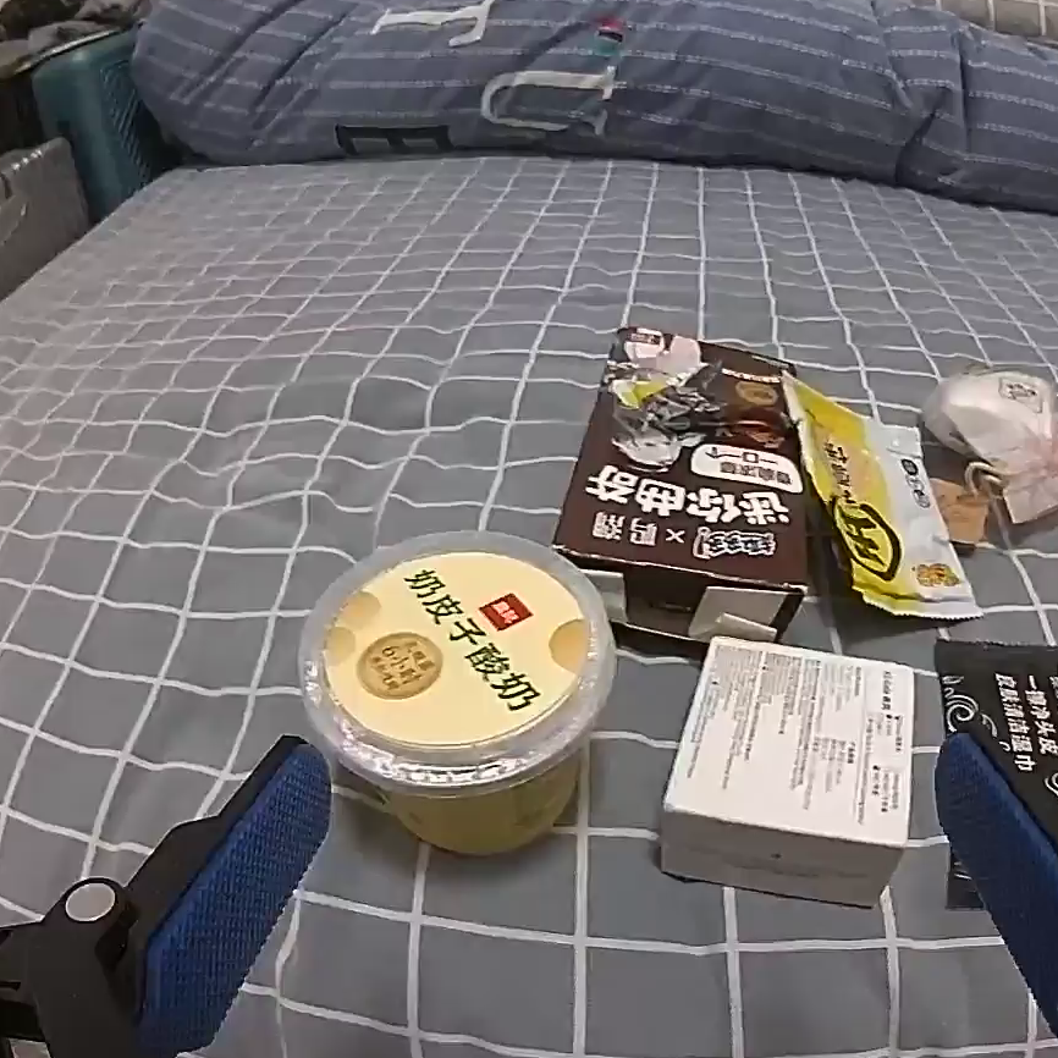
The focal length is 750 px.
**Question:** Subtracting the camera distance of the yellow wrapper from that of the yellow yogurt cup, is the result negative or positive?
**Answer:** Negative

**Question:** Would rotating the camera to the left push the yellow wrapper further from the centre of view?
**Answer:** Yes

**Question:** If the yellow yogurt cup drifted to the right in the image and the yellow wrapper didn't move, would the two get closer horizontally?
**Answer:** Yes

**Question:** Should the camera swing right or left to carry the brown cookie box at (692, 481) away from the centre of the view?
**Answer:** Left

